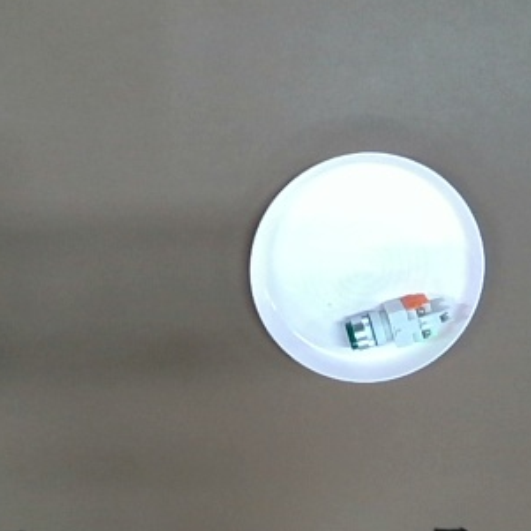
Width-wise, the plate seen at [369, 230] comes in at nineteen centimetres.
